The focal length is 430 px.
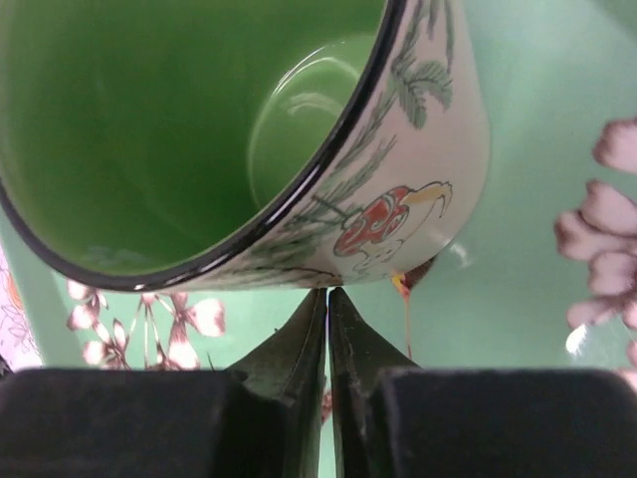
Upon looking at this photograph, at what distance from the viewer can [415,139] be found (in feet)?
0.275

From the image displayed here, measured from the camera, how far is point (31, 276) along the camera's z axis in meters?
0.256

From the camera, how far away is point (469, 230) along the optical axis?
0.154 metres

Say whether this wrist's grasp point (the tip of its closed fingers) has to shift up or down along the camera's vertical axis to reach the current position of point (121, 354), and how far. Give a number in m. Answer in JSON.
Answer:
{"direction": "down", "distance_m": 0.041}

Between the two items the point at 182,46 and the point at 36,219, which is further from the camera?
the point at 182,46

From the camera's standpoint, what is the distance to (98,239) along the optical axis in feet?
0.328

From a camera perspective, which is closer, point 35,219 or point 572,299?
point 35,219

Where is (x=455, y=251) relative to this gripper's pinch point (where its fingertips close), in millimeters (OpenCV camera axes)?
(47, -15, 6)

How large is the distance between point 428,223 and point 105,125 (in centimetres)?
9.6

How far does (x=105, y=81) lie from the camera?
12.4 centimetres

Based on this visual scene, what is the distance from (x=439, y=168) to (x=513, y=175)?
61mm

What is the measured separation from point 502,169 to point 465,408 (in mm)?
136

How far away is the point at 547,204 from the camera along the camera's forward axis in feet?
0.469

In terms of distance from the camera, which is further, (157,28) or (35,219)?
(157,28)

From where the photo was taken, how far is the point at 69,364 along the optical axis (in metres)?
0.239

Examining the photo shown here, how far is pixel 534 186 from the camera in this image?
14.5 cm

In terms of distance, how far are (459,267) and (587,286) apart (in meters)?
0.041

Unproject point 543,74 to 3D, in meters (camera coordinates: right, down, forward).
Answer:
(0.078, -0.057, 0.147)

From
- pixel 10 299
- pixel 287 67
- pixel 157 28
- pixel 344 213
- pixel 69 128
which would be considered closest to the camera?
pixel 344 213

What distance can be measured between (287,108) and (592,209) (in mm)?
116

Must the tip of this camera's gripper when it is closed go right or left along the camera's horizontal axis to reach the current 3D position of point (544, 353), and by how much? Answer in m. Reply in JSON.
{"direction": "right", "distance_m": 0.073}

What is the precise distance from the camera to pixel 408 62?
0.068m

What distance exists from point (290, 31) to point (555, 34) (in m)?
0.094

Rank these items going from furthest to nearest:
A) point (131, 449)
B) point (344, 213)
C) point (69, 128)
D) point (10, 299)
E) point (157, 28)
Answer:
point (10, 299) > point (157, 28) > point (69, 128) > point (344, 213) > point (131, 449)

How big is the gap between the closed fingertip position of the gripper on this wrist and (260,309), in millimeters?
52

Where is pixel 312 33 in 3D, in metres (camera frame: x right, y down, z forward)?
(-0.002, -0.078, 0.163)

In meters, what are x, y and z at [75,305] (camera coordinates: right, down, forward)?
(-0.140, 0.038, 0.249)
